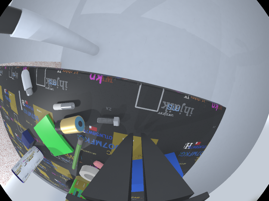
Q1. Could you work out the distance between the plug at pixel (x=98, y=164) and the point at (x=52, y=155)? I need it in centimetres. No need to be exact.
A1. 16 cm

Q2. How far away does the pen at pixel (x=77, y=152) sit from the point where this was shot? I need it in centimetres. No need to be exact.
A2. 15 cm

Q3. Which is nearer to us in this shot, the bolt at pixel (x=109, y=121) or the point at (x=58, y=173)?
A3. the bolt at pixel (x=109, y=121)

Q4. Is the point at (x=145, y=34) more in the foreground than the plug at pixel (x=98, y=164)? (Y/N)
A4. N

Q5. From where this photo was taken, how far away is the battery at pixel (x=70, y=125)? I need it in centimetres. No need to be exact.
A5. 12 cm

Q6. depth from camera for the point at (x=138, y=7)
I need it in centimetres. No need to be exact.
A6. 57 cm

